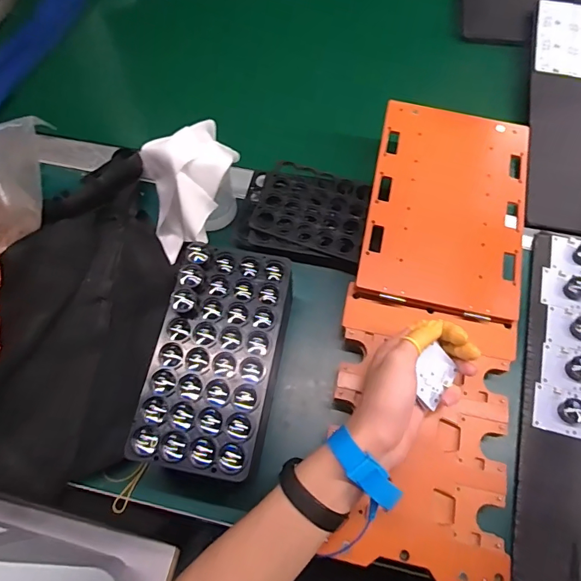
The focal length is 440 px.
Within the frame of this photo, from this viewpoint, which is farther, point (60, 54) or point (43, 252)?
point (60, 54)

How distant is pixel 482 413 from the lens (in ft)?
1.32

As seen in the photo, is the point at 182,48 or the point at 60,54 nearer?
the point at 60,54

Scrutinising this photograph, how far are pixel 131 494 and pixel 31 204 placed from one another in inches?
12.85

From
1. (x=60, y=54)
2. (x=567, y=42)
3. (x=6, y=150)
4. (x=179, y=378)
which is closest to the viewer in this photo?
(x=179, y=378)

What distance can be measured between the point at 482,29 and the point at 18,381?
73.9cm

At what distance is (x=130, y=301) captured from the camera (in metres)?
0.48

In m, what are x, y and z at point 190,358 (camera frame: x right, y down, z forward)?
(-0.085, 0.058, 0.374)

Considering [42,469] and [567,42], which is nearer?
[42,469]

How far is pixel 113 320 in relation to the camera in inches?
18.35

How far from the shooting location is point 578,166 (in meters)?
0.60

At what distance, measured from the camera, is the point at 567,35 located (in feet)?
1.96

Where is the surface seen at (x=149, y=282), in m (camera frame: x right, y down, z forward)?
(-0.157, -0.009, 0.488)

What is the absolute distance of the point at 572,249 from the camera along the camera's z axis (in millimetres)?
488

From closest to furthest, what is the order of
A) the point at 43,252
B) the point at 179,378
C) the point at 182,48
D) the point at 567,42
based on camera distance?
1. the point at 179,378
2. the point at 43,252
3. the point at 567,42
4. the point at 182,48

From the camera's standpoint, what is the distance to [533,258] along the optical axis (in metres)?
0.49

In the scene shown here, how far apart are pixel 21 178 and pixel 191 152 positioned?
18.8cm

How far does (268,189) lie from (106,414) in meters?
0.30

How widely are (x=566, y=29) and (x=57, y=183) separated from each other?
27.79 inches

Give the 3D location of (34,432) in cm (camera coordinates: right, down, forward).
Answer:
(-24.2, 13.4, 41.2)

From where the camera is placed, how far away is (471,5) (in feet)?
2.12

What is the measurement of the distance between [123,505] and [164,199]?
0.31 metres

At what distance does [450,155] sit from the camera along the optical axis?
0.48m
